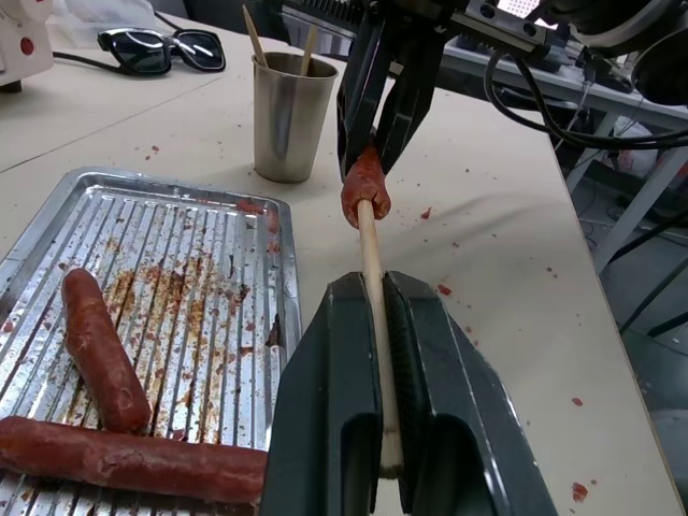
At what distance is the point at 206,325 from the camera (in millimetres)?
213

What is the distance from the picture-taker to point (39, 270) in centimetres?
21.6

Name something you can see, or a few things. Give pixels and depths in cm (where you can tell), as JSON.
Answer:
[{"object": "wooden skewer", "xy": [371, 280]}, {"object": "cup", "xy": [292, 118], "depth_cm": 31.7}]

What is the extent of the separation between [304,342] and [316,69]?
31.0cm

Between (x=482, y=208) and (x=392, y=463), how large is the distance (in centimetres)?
34.8

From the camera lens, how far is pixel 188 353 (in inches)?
7.81

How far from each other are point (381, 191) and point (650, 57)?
24.2cm

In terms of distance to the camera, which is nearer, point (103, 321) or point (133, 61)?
point (103, 321)

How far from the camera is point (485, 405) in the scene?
0.061m

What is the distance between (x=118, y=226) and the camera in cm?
25.6

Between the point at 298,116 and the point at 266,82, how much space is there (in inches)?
1.31

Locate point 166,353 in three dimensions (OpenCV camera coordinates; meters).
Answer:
(-0.082, 0.044, 0.195)

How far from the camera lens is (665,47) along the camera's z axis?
0.256 meters

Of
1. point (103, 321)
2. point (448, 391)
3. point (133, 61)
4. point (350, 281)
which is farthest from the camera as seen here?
point (133, 61)

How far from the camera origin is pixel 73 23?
1.875ft

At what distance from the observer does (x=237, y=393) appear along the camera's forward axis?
18.7cm

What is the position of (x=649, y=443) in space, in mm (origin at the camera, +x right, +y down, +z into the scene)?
(161, 97, 216)

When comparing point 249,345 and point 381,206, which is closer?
point 381,206
